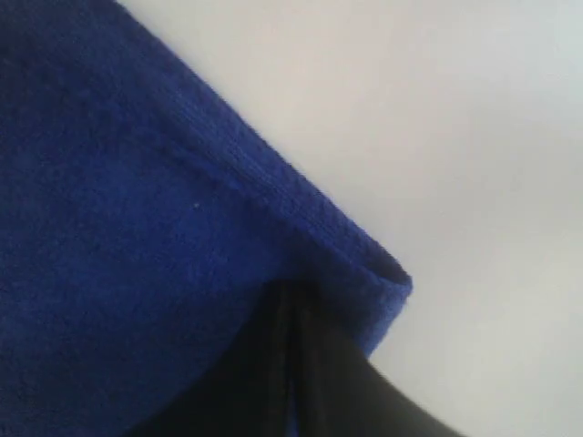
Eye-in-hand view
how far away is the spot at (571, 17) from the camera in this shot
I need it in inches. The spot at (571, 17) appears at a camera distance of 5 inches.
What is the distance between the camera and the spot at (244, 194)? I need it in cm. The distance between the lens and the spot at (244, 194) is 11 centimeters.
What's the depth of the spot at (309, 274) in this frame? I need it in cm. Measured from the camera, the spot at (309, 274) is 12 centimeters away.
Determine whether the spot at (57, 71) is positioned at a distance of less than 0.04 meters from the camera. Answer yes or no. no
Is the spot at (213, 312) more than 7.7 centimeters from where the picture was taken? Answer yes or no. yes
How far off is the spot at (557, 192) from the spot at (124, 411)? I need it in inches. Taking depth into account, the spot at (124, 411) and the spot at (557, 192) are 5 inches apart.
